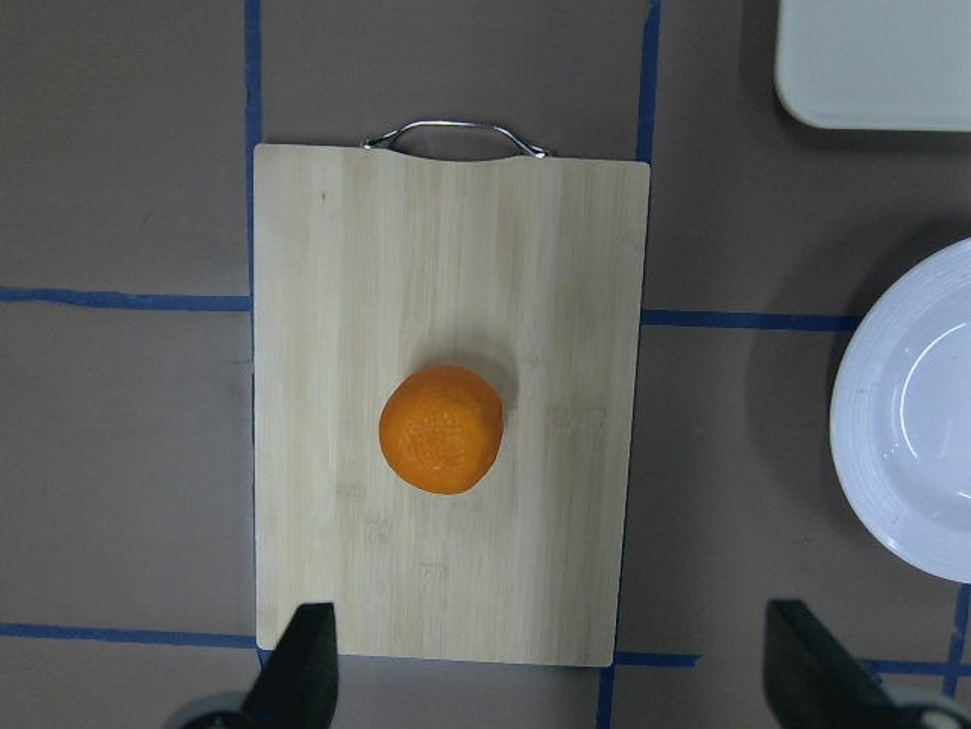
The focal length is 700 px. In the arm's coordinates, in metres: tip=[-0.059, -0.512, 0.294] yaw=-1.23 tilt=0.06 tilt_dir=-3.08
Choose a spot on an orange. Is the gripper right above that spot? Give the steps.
Orange: pixel (440, 429)
Where the gripper would land: (516, 382)
Gap right in the picture: about -0.043 m
Gap up in the picture: about -0.012 m
Picture right, in the arm's axes = (cos(yaw), sin(yaw)) = (cos(-1.23), sin(-1.23)) = (0.334, -0.942)
Picture up, in the arm's axes = (-sin(yaw), cos(yaw)) = (0.942, 0.334)
Move = gap right * picture right + gap up * picture up = -0.043 * (0.334, -0.942) + (-0.012) * (0.942, 0.334) = (-0.026, 0.036) m
Goal = tip + move = (-0.059, -0.512) + (-0.026, 0.036) = (-0.085, -0.476) m
Distance to move = sqrt((-0.026)^2 + 0.036^2) = 0.044 m
Lined up (within 0.02 m)? 0.044 >= 0.02, so no
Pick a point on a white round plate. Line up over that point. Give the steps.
White round plate: pixel (901, 394)
Where the gripper would land: (516, 382)
Gap right in the picture: about 0.244 m
Gap up in the picture: about -0.008 m
Picture right, in the arm's axes = (cos(yaw), sin(yaw)) = (cos(-1.23), sin(-1.23)) = (0.334, -0.942)
Picture up, in the arm's axes = (-sin(yaw), cos(yaw)) = (0.942, 0.334)
Move = gap right * picture right + gap up * picture up = 0.244 * (0.334, -0.942) + (-0.008) * (0.942, 0.334) = (0.074, -0.233) m
Goal = tip + move = (-0.059, -0.512) + (0.074, -0.233) = (0.015, -0.745) m
Distance to move = sqrt(0.074^2 + (-0.233)^2) = 0.244 m
Already lined up (within 0.02 m)? 0.244 >= 0.02, so no
